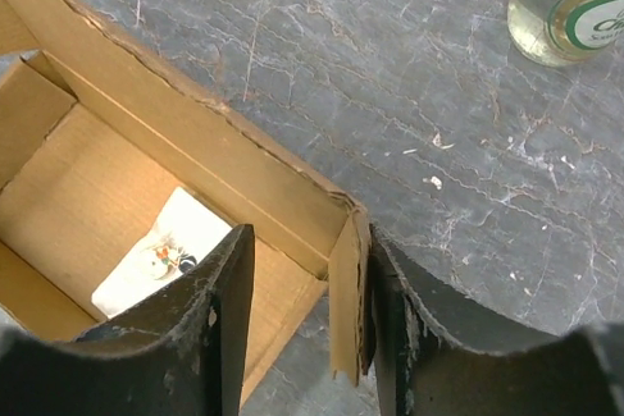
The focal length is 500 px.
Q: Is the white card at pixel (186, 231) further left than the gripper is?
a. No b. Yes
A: b. Yes
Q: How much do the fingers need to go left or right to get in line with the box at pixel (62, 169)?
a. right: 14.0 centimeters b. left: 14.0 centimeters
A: b. left: 14.0 centimeters
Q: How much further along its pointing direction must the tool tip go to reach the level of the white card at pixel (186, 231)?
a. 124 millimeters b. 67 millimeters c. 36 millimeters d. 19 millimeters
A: b. 67 millimeters
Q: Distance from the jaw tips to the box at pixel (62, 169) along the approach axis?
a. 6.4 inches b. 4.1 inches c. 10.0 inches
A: b. 4.1 inches
